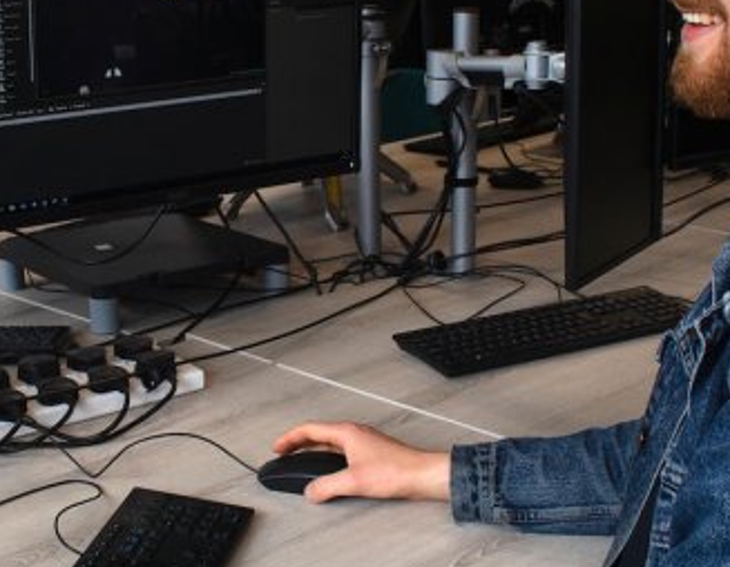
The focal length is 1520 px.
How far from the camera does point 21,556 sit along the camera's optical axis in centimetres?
144

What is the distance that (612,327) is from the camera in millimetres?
2083

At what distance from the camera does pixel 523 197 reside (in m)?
2.90

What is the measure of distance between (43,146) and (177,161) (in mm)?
217

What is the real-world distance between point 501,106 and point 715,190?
58cm

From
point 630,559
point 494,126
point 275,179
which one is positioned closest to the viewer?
point 630,559

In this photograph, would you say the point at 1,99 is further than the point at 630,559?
Yes

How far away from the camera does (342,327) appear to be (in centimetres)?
215

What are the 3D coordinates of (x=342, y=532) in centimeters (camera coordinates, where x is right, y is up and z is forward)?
(-2, -24, 150)

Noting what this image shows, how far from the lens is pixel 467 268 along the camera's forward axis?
2398 millimetres

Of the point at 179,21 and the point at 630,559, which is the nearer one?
the point at 630,559

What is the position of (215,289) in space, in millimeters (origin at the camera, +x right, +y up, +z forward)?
(-226, -8, 2295)

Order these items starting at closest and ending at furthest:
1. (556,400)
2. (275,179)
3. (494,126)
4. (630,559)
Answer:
(630,559)
(556,400)
(275,179)
(494,126)

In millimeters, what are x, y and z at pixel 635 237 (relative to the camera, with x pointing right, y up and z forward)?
(378, 65, 2168)

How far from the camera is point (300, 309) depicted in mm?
2222

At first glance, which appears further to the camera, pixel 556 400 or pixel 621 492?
pixel 556 400

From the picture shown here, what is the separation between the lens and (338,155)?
2255mm

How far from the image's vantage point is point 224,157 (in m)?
2.13

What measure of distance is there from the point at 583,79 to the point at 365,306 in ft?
1.70

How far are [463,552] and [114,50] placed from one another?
871 millimetres

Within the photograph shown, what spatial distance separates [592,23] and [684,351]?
76cm

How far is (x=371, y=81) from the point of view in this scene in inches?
94.6

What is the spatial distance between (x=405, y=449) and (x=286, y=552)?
0.62ft
